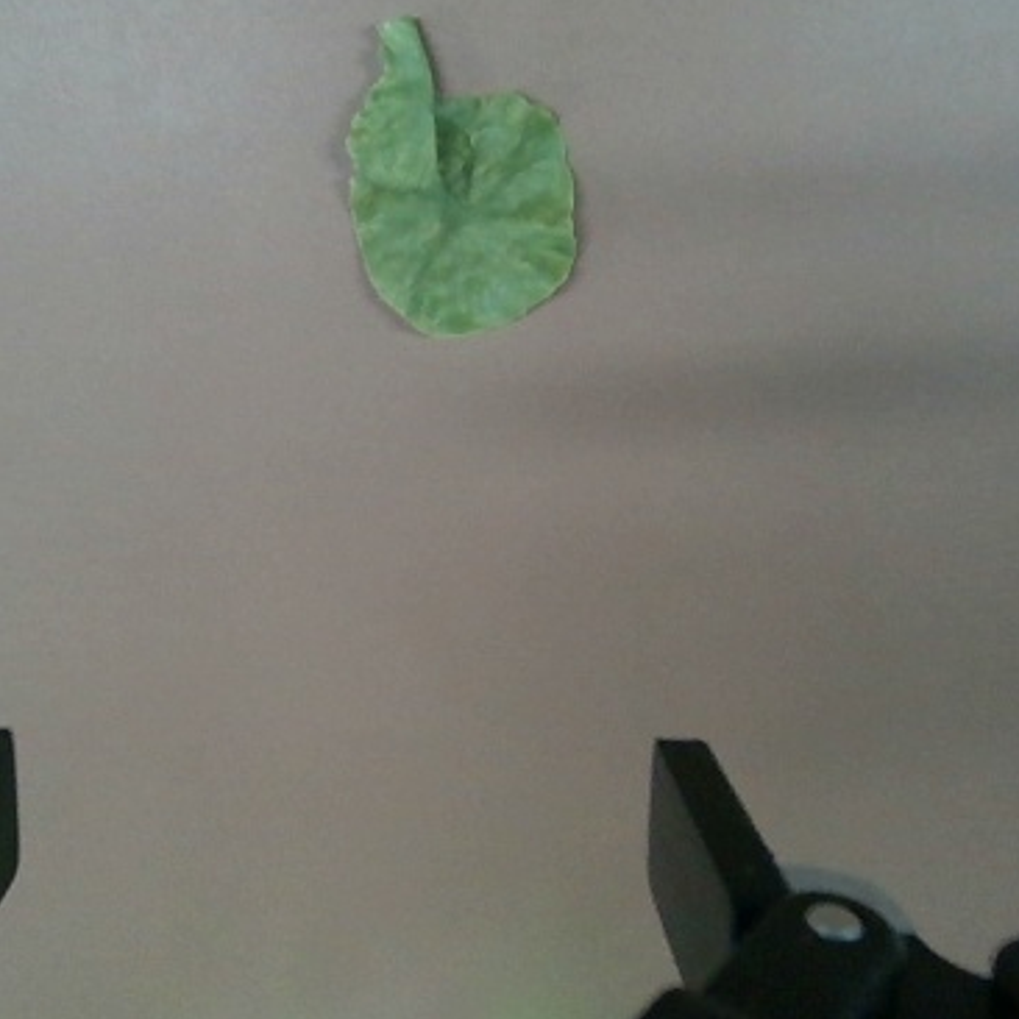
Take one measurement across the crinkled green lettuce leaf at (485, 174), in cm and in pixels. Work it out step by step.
Actual span ~ 10.2 cm
Edge pixels: (351, 182), (570, 169)
Span in pixels = sqrt((570 - 351)**2 + (182 - 169)**2) = 219 px
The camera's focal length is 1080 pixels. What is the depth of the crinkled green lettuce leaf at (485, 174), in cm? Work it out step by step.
Depth = focal length * actual span / span in pixels = 1080 * 10.2 / 219 = 50.3 cm
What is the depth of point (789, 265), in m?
0.513
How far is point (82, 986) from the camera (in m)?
0.634
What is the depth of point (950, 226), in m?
0.505
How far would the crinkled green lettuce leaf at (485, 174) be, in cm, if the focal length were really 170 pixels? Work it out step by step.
Depth = focal length * actual span / span in pixels = 170 * 10.2 / 219 = 7.9 cm
